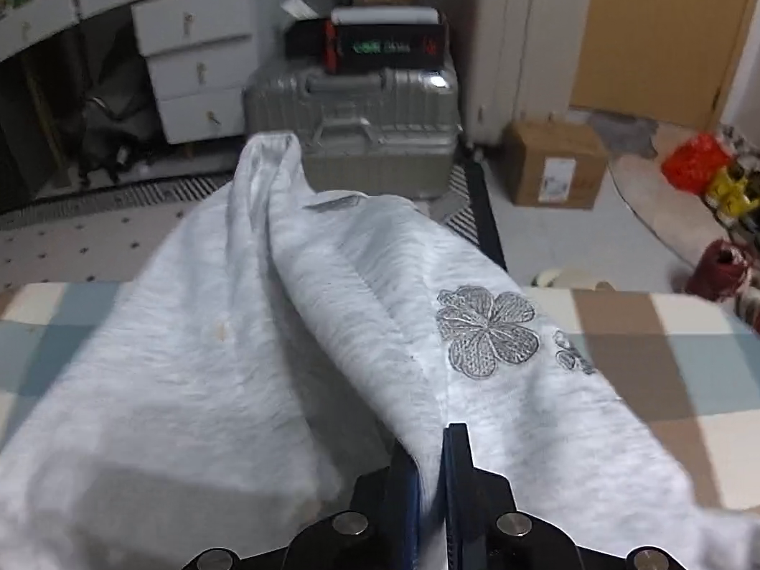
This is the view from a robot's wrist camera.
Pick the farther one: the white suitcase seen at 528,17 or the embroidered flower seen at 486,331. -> the white suitcase
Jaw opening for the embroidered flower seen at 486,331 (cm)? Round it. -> 4 centimetres
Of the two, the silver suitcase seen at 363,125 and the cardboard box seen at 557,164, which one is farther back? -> the cardboard box
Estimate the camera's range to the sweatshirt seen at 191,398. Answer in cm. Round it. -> 15 centimetres
